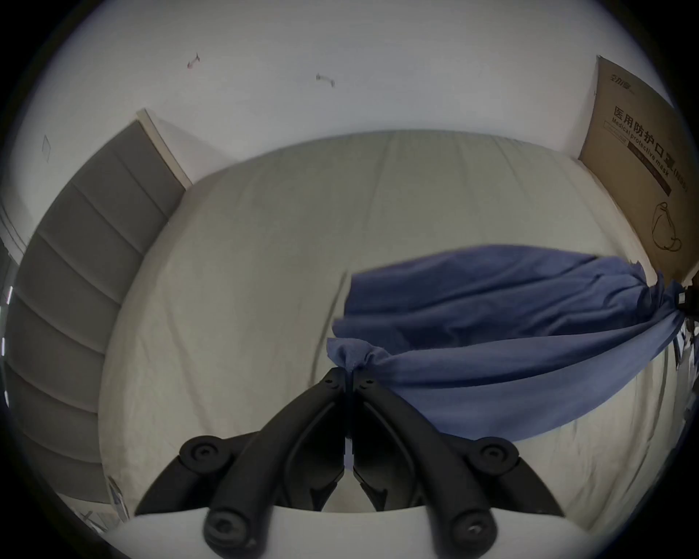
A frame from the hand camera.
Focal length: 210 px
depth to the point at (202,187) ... 19.6 in
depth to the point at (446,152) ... 13.7 in
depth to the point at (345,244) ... 10.0 in
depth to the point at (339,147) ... 16.7 in
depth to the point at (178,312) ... 9.7 in
